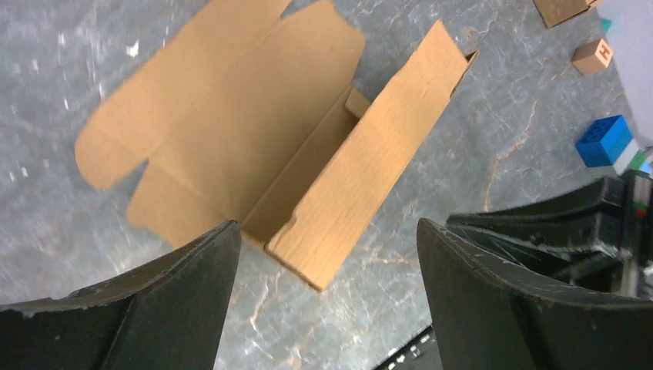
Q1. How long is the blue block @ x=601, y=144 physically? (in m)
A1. My estimate is 0.075 m.

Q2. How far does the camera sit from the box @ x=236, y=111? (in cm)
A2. It's roughly 28.9 cm from the lens.

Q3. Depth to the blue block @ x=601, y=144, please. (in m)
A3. Close to 0.426 m.

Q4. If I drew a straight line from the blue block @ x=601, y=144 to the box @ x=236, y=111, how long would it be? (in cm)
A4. roughly 45.3 cm

